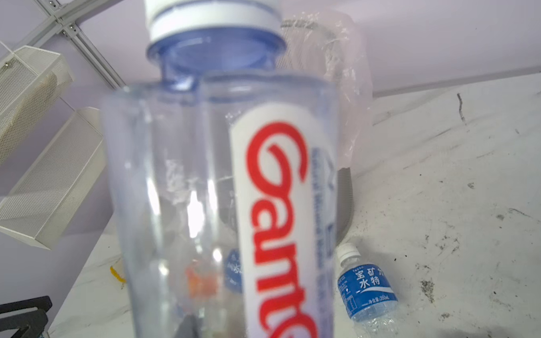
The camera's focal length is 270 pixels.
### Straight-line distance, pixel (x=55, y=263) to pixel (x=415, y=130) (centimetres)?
roughly 88.0 cm

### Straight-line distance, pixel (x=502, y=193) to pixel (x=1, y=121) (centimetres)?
roughly 83.0 cm

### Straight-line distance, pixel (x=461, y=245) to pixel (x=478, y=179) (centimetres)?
roughly 11.0 cm

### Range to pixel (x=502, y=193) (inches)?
roughly 16.9 in

